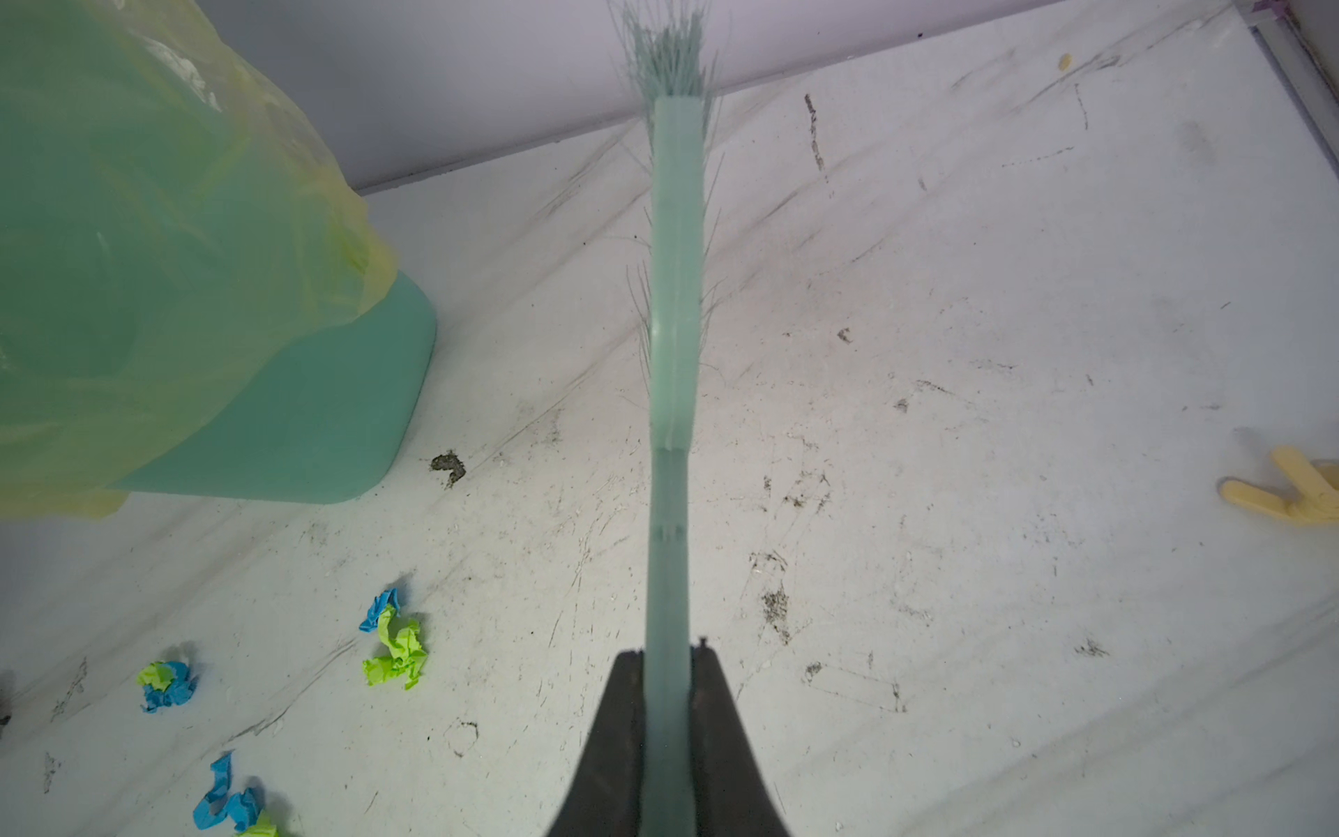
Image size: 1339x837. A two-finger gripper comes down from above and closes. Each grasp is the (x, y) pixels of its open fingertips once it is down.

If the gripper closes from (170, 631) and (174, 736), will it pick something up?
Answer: Yes

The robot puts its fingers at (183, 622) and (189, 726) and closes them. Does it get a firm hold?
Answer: No

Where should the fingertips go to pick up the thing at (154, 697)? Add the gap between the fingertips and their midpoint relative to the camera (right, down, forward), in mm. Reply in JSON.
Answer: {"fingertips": [[164, 724], [177, 644]], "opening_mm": 52, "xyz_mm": [-378, 201, 362]}

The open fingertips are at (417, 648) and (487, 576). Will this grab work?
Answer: No

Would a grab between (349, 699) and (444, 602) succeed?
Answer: Yes

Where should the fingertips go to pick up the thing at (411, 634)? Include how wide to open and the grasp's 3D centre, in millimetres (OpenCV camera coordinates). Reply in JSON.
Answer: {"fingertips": [[350, 677], [444, 614]], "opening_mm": 80, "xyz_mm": [-183, 156, 326]}

